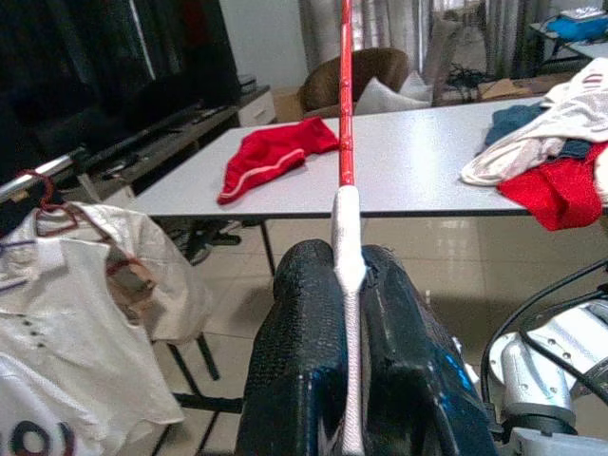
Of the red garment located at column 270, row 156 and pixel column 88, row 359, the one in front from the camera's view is pixel column 88, row 359.
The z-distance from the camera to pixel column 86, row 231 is 84.8 centimeters.
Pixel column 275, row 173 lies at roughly 102.5 centimeters from the camera.
